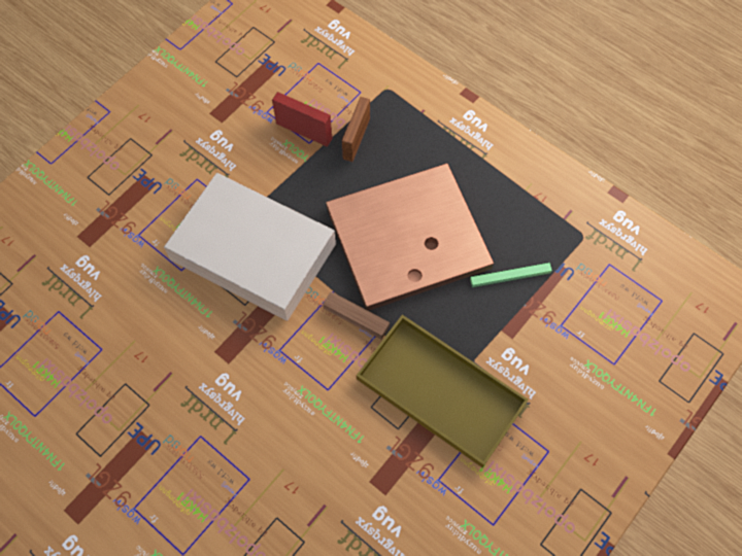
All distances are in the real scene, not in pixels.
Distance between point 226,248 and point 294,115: 20 cm
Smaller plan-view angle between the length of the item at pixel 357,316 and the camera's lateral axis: 30°
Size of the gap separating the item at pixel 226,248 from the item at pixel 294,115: 11 cm
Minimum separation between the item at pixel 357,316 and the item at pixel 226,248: 3 cm
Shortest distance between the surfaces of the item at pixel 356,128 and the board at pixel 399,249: 5 cm
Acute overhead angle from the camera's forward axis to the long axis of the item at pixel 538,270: 79°
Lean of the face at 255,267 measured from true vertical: 90°
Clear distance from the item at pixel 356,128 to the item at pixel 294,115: 2 cm
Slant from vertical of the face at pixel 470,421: 90°
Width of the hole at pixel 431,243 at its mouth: 2 cm
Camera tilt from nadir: 24°
